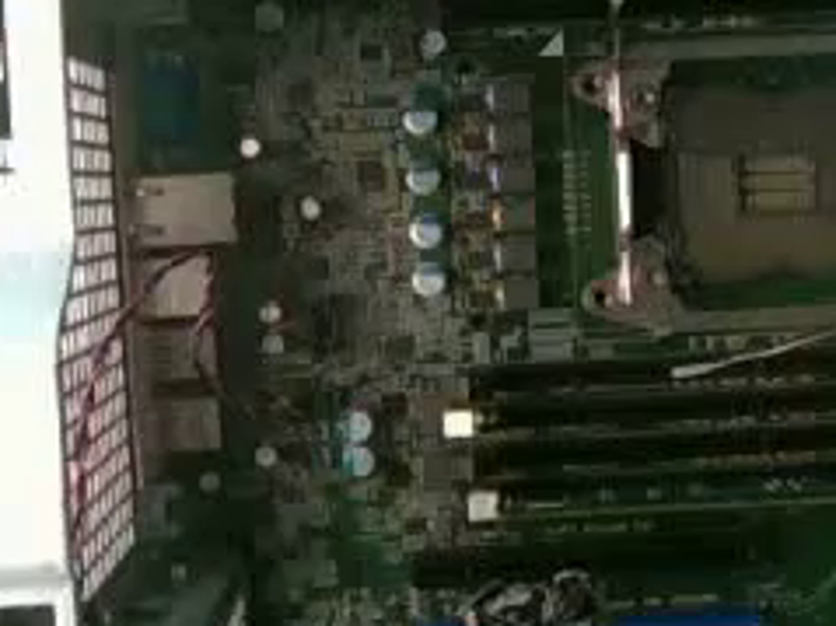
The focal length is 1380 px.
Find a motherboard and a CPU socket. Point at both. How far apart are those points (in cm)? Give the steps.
Motherboard: pixel (715, 274), depth: about 35.9 cm
CPU socket: pixel (771, 169), depth: about 35.9 cm
Difference in the image plane: about 3.1 cm
Depth difference = 35.9 - 35.9 = 0.0 cm
Total distance = sqrt(difference in the image plane^2 + depth difference^2) = sqrt(3.1^2 + 0.0^2) = 3.1 cm
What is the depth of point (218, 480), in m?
0.352
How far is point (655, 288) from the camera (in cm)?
35.7
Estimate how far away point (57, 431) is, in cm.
20.8
